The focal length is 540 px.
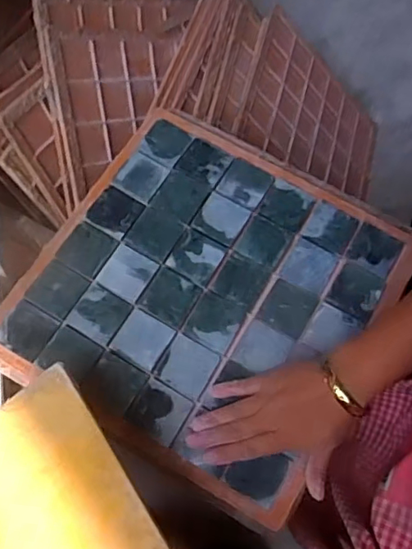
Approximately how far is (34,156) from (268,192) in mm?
320

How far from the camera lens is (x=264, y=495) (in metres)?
0.492

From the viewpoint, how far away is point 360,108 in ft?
3.569

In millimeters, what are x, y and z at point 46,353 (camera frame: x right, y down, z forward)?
(-155, 77, 528)

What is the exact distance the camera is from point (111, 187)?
1.960ft

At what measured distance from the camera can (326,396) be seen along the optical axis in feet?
1.572

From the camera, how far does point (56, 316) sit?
54.9cm

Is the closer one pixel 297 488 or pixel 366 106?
pixel 297 488

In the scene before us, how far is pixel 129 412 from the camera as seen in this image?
513mm

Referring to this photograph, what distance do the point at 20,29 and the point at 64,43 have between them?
0.213ft

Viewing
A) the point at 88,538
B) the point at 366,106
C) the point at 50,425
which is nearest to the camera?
the point at 88,538

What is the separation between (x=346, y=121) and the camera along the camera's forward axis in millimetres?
1020

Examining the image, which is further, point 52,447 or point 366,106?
point 366,106

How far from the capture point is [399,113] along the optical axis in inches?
44.05

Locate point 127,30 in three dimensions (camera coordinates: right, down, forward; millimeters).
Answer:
(-106, -328, 755)

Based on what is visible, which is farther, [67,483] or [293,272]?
[293,272]

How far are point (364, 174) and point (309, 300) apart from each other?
0.538 meters

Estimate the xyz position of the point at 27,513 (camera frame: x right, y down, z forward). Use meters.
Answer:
(-0.144, 0.192, 0.430)

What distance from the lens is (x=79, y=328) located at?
1.774 feet

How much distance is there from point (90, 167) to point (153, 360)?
0.314 m

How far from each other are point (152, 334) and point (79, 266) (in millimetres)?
106

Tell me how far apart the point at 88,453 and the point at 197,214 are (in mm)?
271

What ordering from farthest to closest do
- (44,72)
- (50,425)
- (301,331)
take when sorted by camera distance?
(44,72), (301,331), (50,425)
